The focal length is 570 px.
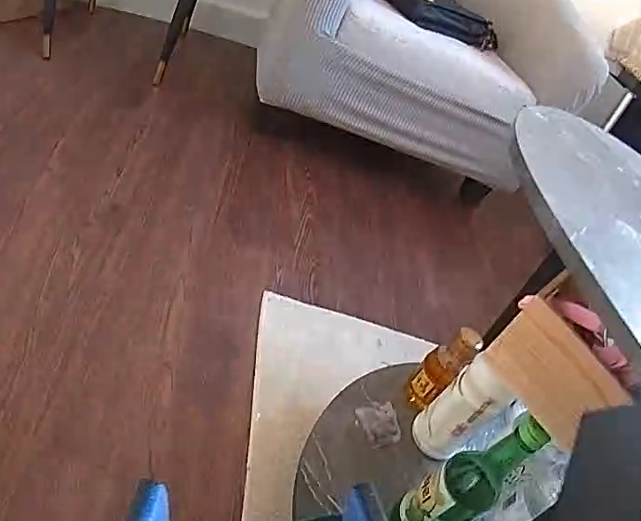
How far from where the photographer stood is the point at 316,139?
1.409m

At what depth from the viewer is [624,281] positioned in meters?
0.277

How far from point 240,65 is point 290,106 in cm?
45.2

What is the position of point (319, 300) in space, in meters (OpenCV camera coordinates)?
(-0.002, 0.067, 0.973)

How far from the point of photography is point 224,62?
61.49 inches

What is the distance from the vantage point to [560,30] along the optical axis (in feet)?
3.967

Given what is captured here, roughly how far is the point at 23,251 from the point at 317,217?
1.886ft

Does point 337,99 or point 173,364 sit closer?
point 173,364

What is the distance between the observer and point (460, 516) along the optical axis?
1.591ft

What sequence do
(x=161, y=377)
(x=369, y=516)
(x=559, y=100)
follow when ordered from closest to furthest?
(x=369, y=516) → (x=161, y=377) → (x=559, y=100)

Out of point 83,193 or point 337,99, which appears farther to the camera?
point 337,99

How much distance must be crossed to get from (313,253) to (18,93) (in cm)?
74.1

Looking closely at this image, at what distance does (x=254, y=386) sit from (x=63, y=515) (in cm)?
32.7

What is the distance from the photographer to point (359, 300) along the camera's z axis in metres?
1.020

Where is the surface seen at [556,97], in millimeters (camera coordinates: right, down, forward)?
(545, -389, 1208)

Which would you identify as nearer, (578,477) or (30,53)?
(578,477)

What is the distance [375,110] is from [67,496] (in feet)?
3.202

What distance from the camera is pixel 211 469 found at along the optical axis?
665 mm

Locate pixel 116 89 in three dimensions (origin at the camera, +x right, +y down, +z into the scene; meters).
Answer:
(-0.464, -0.416, 1.250)

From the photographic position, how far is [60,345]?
0.705m

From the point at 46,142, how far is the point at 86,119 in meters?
0.130

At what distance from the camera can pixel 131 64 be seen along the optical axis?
1.371m

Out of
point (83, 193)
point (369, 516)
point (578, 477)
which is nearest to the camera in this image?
point (369, 516)
